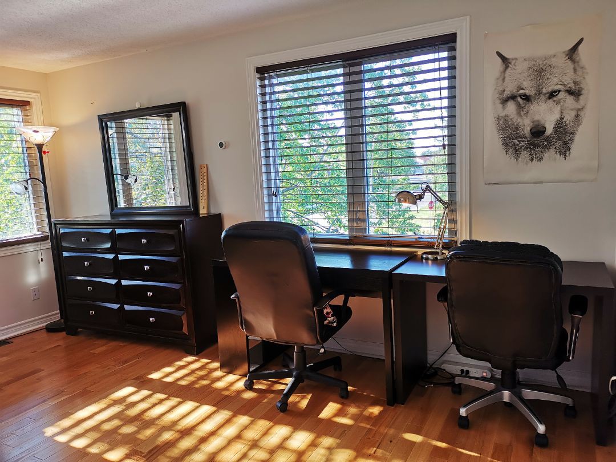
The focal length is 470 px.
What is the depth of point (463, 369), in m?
2.793
